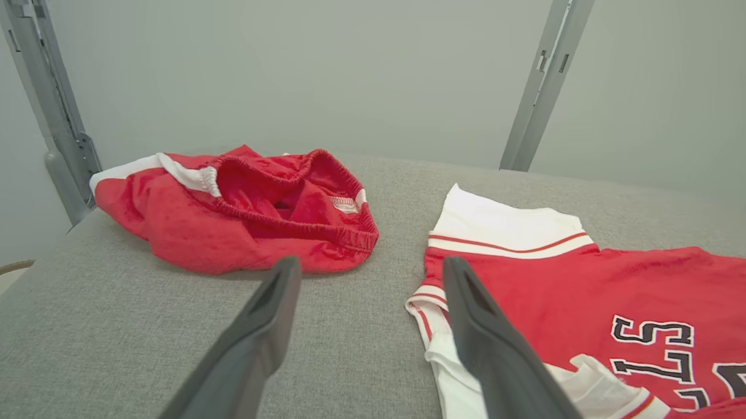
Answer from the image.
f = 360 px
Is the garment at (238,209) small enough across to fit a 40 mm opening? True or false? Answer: false
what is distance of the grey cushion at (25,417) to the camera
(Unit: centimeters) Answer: 19.5 cm
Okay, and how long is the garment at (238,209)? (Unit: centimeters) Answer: 23.0 cm
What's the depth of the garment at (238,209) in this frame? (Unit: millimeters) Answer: 281 mm
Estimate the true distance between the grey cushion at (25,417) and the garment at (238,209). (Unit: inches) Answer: 7.2 in
